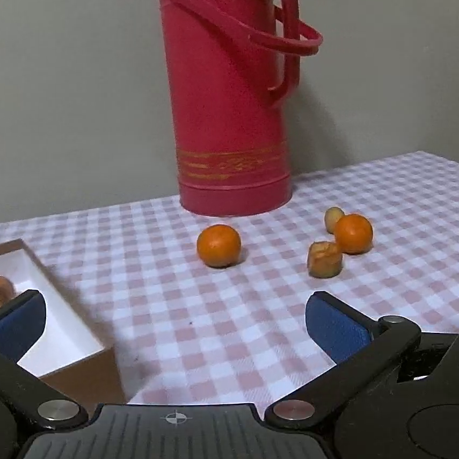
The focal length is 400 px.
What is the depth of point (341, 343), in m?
0.109
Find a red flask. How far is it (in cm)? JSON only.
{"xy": [228, 85], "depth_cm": 43.8}
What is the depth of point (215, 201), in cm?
48.5
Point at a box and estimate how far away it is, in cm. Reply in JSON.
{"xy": [91, 358], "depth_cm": 19.6}
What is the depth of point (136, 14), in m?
0.542
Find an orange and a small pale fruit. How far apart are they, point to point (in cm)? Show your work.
Orange: at (218, 246), depth ~ 35.6 cm
Small pale fruit: at (334, 219), depth ~ 39.0 cm
Gap across the image ~ 12.5 cm
Depth gap = 39.0 - 35.6 = 3.4 cm
Straight-line distance = sqrt(gap across the image**2 + depth gap**2) = sqrt(12.5**2 + 3.4**2) = 13.0 cm
